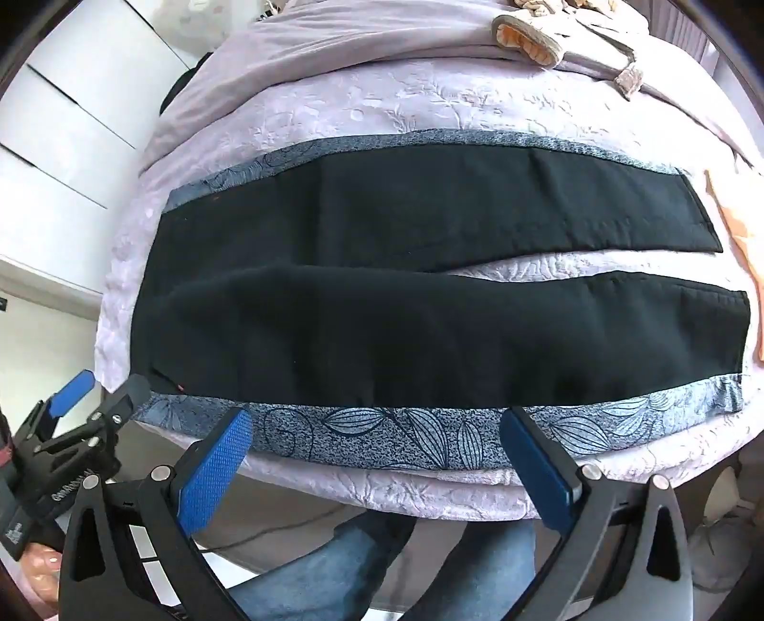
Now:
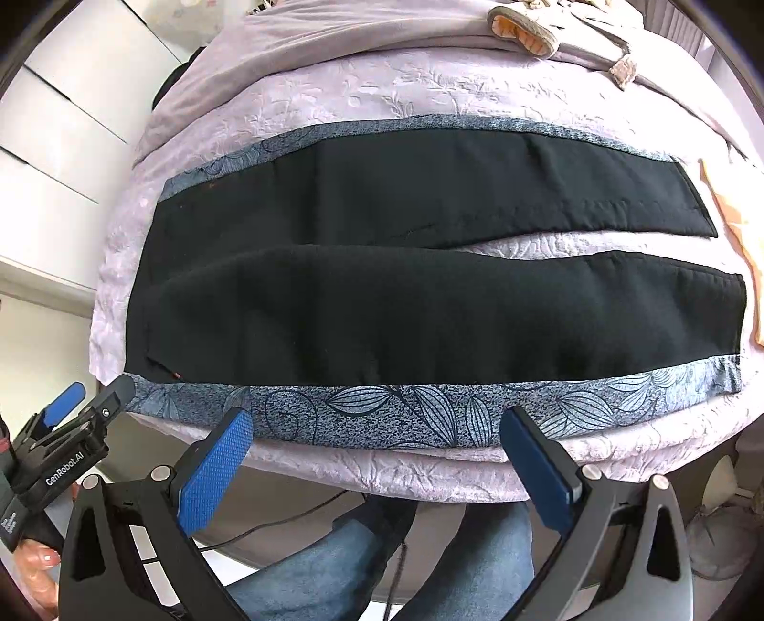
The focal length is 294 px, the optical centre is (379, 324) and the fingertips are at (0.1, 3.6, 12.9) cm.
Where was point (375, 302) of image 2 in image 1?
[372, 324]
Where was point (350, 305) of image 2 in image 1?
[348, 326]
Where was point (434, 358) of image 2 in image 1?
[431, 379]
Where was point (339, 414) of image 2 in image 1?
[335, 434]
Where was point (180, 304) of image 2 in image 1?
[183, 316]
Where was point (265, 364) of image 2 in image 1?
[264, 381]
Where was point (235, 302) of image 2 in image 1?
[237, 317]
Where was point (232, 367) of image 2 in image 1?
[233, 381]
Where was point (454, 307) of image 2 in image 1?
[452, 331]
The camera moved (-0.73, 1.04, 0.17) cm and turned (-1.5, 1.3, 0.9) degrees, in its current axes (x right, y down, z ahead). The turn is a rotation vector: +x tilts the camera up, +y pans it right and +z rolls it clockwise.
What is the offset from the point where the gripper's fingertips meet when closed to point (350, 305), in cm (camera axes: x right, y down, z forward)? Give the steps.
Same point in image 1: (348, 326)
Lens distortion: small
With the camera's turn undone = (348, 326) rotated by (1.5, -1.3, -0.9) degrees = (341, 319)
Disparity in y = 319 - 305 = 14 px
Pixels from centre = 319 - 324 = -5 px
Depth = (focal length * move down - pixels from centre * move ahead) / disparity = (294 * 1.04 - (-5) * 0.17) / 14 = (305.76 - (-0.85)) / 14 = 306.61 / 14 = 21.9 cm
Right of the camera = (x - centre x) * depth / focal length = (350 - 379) * 21.9 / 294 = -2.2 cm
Down from the camera = (y - centre y) * depth / focal length = (305 - 324) * 21.9 / 294 = -1.4 cm
Offset = (right, down, depth) - fingertips = (-2.2, -1.4, 21.9) - (0.1, 3.6, 12.9) = (-2.3, -5.0, 9.0) cm
Between the fingers? no
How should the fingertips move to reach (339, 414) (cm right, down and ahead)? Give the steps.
Same point in image 1: (335, 434)
Lens distortion: too large to triangulate
Depth by eye ~ 21.1 cm
Right of the camera ~ -2.9 cm
Down from the camera ~ 6.7 cm
Offset = (right, down, depth) - fingertips = (-2.9, 6.7, 21.1) - (0.1, 3.6, 12.9) = (-3.0, 3.1, 8.2) cm
Between the fingers? no
